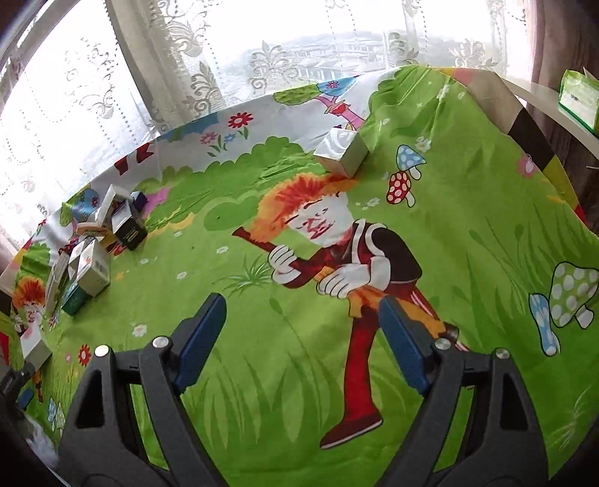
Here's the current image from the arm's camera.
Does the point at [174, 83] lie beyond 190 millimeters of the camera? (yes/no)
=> yes
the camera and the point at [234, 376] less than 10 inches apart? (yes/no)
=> yes
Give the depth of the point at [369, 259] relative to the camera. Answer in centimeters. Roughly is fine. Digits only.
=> 18
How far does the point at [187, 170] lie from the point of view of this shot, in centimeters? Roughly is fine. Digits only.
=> 35
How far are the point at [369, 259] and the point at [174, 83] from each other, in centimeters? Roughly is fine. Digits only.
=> 44
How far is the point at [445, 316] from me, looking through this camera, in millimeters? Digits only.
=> 130
